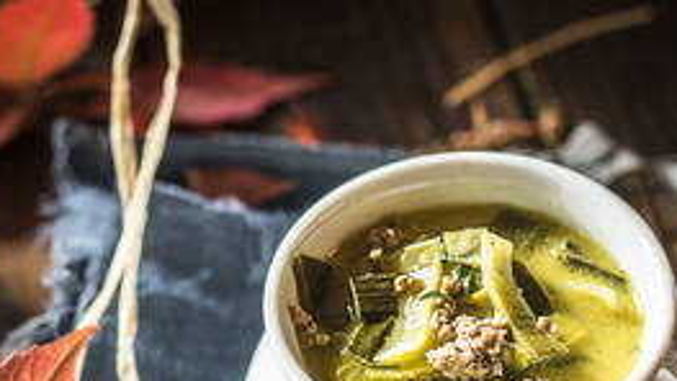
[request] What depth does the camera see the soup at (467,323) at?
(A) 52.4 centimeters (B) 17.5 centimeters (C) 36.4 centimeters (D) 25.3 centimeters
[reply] A
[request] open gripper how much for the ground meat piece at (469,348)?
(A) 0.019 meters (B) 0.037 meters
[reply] A
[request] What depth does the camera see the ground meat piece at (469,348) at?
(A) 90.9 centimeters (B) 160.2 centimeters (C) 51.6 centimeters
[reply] C
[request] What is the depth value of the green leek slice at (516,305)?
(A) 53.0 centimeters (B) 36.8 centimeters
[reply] A
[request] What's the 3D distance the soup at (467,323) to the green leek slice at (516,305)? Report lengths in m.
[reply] 0.014 meters
